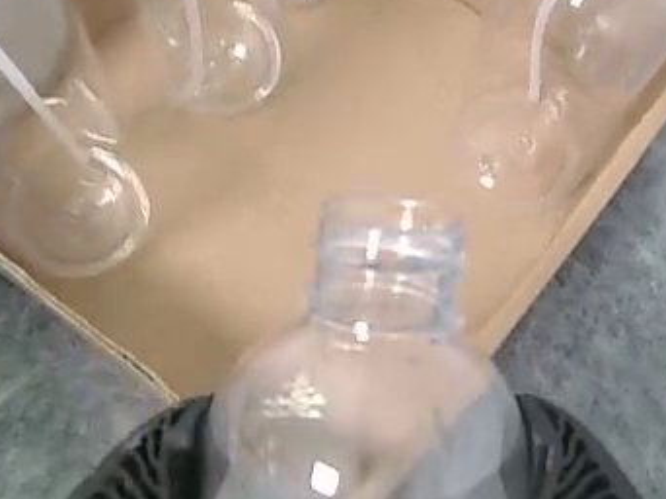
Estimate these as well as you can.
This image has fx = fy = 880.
**Question:** In this image, which is closer: the point at column 460, row 367 or the box floor at column 341, row 108?
**Answer:** The point at column 460, row 367

**Question:** Please estimate how far the box floor at column 341, row 108 lies from the point at column 651, row 349.
**Answer:** 11.6 cm

**Question:** Tell me by how much the point at column 592, row 244 is farther from the camera than the point at column 369, row 351.
**Answer:** 13.4 cm

**Question:** How far into the scene is the point at column 651, row 349, counting from the camera?
**Answer:** 24.5 cm

**Question:** What's the distance from my viewpoint to the point at column 293, row 88?
**Answer:** 27.2 cm

**Question:** Give me the direct distance from the point at column 592, row 244 to the point at column 293, row 88.
**Answer:** 10.2 cm

**Question:** Tell me the distance between the point at column 369, row 351 and the point at column 178, row 260.
**Answer:** 14.0 cm

**Question:** how far between the point at column 119, row 137 and the point at column 460, row 367
**Answer:** 17.0 cm

